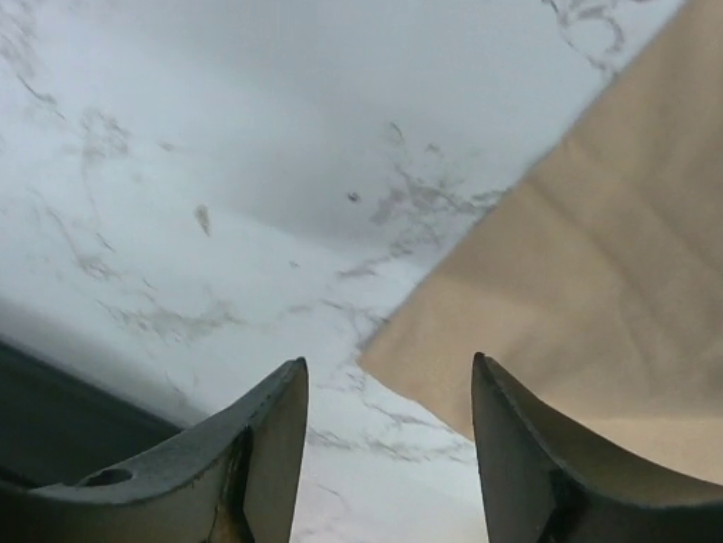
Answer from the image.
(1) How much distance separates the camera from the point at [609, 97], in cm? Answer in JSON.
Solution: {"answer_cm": 13.5}
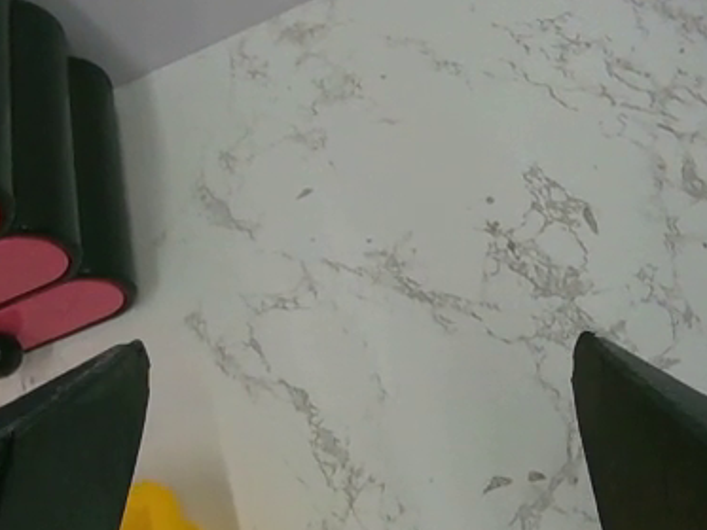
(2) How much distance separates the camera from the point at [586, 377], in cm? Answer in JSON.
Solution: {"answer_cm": 14.2}
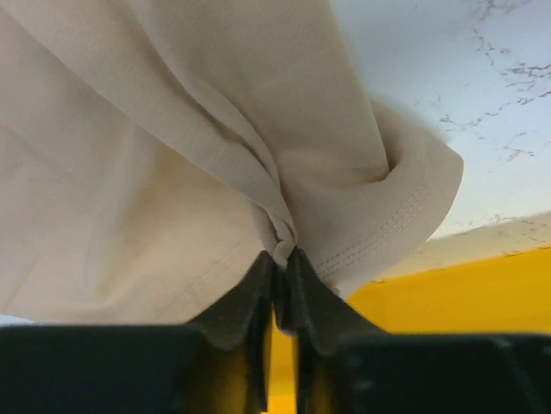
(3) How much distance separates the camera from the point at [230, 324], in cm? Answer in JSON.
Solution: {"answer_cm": 7.8}
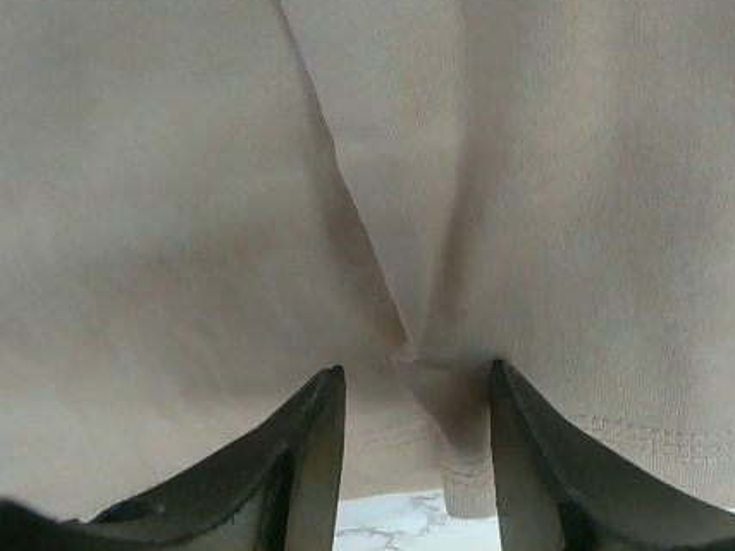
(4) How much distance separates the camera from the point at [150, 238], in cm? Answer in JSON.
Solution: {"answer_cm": 13.5}
